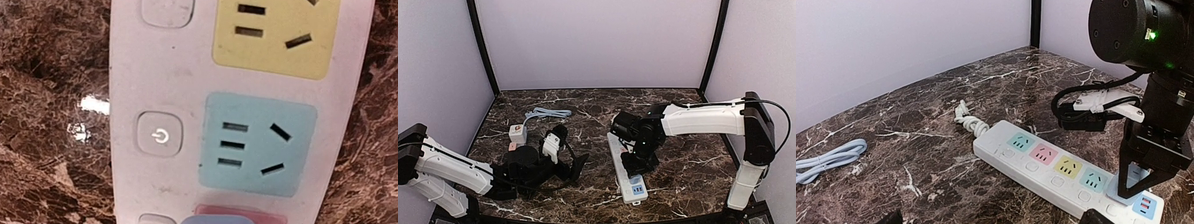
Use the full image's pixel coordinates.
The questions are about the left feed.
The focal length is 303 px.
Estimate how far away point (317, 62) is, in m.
0.082
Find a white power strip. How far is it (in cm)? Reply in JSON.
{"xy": [180, 57], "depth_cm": 8.6}
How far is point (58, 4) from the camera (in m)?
0.110
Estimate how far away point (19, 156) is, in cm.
14.3
